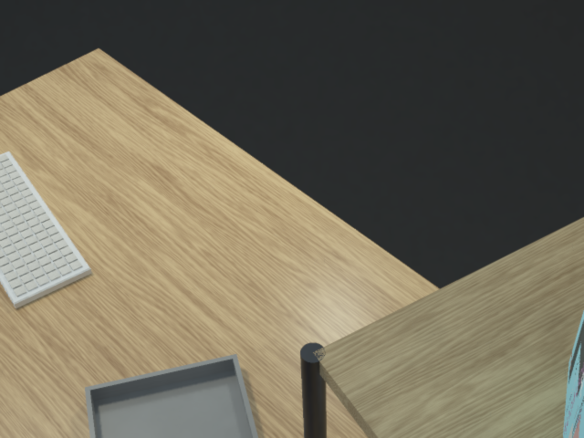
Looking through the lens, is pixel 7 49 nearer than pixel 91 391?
No

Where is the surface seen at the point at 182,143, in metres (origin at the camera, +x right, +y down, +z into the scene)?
(-0.204, -0.139, 1.732)

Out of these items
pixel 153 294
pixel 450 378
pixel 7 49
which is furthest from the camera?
pixel 7 49

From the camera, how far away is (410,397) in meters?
0.696

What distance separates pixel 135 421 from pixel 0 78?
92.62 inches

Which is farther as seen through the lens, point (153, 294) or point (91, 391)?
point (153, 294)

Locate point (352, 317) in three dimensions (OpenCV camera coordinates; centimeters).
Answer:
(9.2, 14.9, 142.2)

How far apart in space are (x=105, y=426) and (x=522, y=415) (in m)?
0.760

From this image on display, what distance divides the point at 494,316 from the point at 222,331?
2.360ft

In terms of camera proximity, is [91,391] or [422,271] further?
[422,271]

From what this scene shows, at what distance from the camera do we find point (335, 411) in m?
1.302

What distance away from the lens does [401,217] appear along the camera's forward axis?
277.7 centimetres

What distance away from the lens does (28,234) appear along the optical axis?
1.550 metres

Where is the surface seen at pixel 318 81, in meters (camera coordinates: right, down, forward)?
(0.091, -0.481, 3.277)

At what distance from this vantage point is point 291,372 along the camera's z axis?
1.352 metres

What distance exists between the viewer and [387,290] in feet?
4.782

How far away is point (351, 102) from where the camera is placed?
318.5 cm

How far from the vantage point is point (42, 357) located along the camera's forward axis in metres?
1.388

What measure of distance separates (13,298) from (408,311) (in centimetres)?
87.6

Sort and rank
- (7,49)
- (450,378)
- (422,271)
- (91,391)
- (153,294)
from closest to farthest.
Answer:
(450,378)
(91,391)
(153,294)
(422,271)
(7,49)

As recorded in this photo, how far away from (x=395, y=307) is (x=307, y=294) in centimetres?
13.9

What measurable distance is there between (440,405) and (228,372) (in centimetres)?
69.7

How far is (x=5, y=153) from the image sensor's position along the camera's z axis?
1707mm
